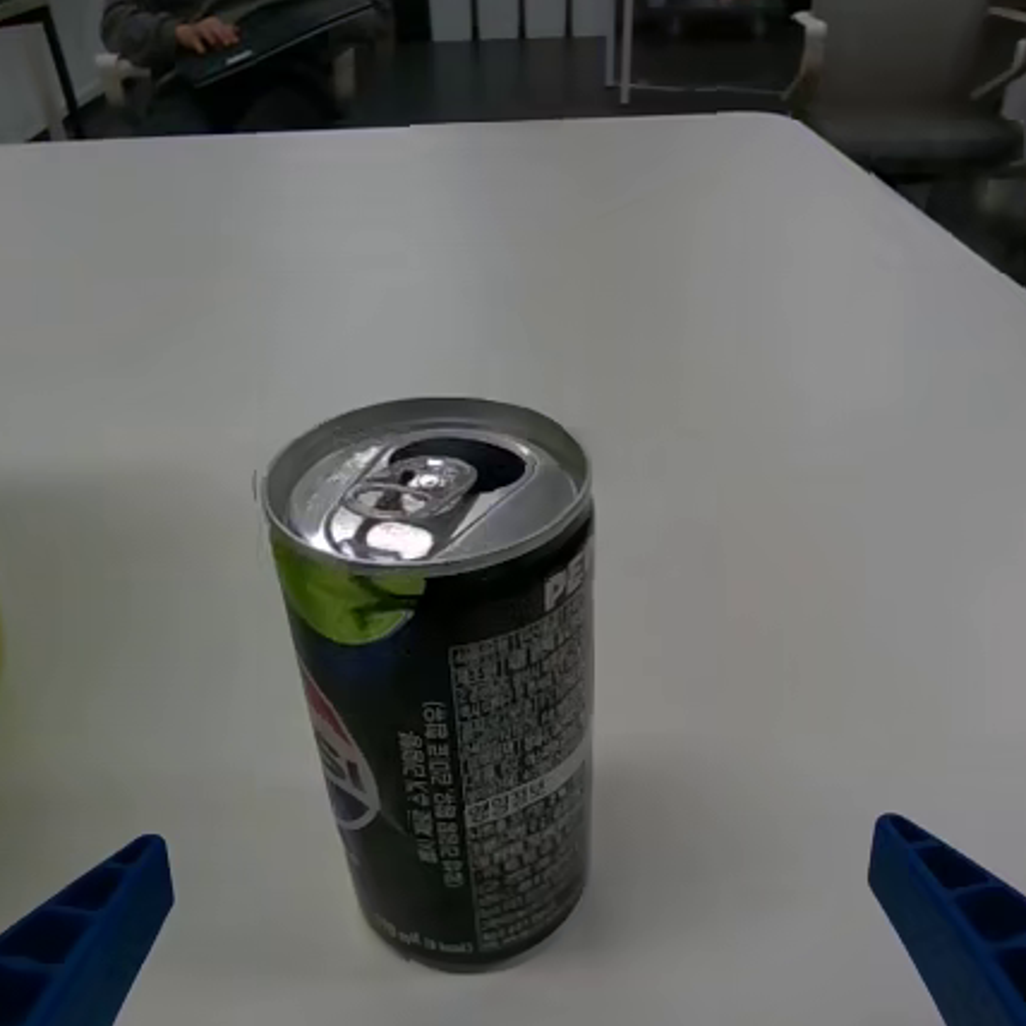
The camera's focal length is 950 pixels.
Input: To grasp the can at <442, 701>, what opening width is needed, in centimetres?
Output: approx. 5.1 centimetres
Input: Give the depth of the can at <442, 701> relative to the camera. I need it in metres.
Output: approx. 0.149 metres
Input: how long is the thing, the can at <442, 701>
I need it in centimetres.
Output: approx. 11.5 centimetres
